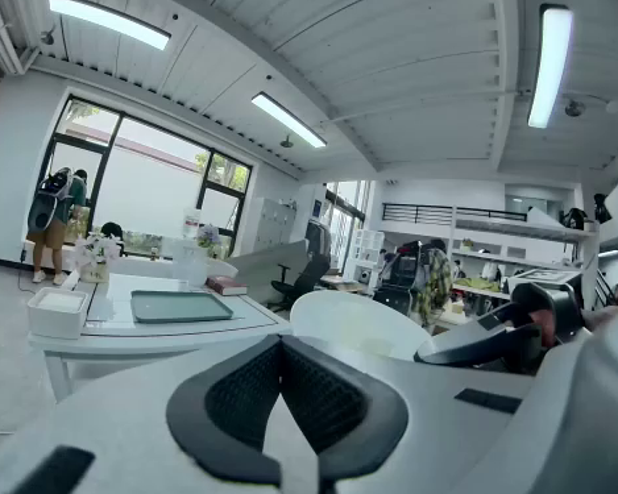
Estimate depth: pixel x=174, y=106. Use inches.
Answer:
85.9
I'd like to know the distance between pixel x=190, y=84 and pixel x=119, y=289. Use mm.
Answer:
2773
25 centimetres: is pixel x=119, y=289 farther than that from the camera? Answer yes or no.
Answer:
Yes.
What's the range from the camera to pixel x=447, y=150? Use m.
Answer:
2.571
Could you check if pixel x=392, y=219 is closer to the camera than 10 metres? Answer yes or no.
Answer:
Yes.
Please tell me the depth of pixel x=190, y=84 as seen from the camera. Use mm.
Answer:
1854
